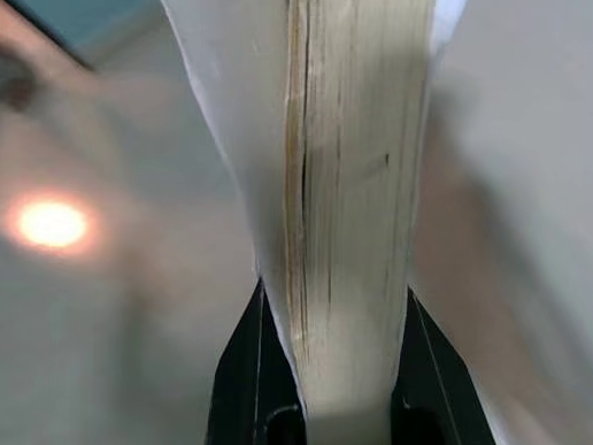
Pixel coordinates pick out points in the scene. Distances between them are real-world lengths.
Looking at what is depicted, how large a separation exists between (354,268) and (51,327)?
36.87 inches

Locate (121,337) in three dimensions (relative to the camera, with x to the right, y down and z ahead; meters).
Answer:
(-0.305, 0.199, 0.813)

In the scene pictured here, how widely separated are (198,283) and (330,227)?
769 mm

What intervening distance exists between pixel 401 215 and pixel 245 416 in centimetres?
3.3

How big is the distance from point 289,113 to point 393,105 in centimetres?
1.3

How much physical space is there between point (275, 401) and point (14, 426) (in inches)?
37.40

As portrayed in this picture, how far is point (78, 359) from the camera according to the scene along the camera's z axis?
2.695ft

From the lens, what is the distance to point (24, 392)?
0.826m

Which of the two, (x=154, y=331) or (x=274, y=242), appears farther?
(x=154, y=331)

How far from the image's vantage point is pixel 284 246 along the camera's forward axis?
0.062 metres

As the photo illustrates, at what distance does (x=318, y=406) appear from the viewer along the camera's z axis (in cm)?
6.7

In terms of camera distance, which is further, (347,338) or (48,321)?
(48,321)

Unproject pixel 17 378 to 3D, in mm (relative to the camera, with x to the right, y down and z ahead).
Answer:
(-502, 281, 840)

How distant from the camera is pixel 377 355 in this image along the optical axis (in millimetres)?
66

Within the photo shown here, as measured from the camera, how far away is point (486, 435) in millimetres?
64

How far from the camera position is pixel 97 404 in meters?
0.793

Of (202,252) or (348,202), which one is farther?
(202,252)

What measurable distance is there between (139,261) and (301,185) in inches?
33.19

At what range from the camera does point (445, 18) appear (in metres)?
0.059

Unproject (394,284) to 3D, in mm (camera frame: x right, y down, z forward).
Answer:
(14, 8, 64)

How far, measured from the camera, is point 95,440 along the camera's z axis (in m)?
0.779
